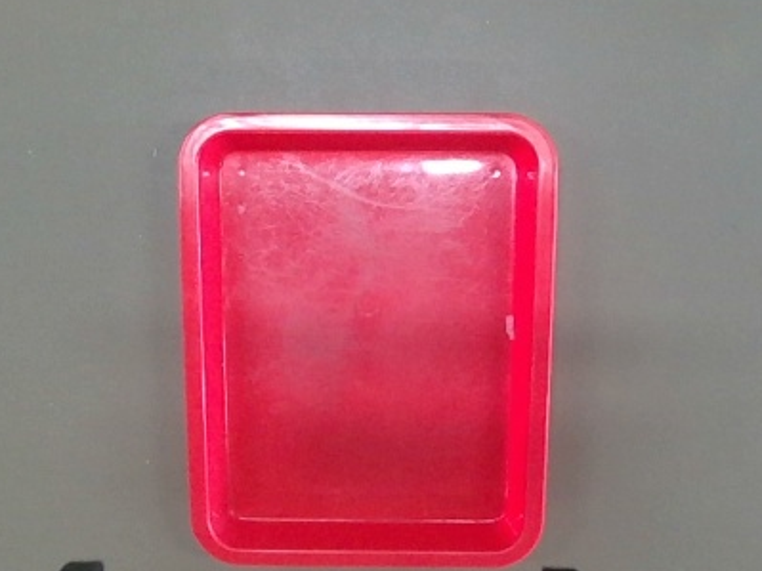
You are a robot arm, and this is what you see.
Operator: Would you mind estimating how wide the tray at [367, 253] is?
Options: 14.7 inches | 10.3 inches
Robot: 10.3 inches
